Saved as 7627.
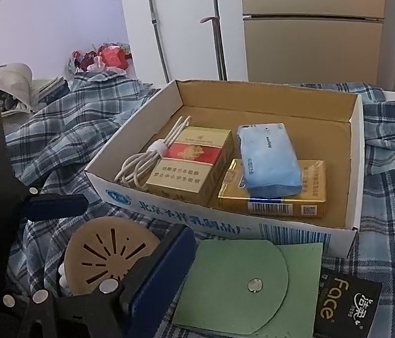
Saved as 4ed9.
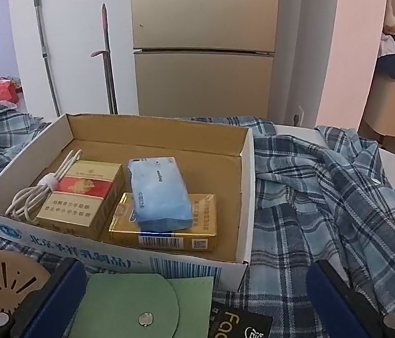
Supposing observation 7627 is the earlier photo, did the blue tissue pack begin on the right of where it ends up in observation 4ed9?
Yes
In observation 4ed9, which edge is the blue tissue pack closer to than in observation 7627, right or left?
Left
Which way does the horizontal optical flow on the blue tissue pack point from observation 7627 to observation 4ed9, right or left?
Left
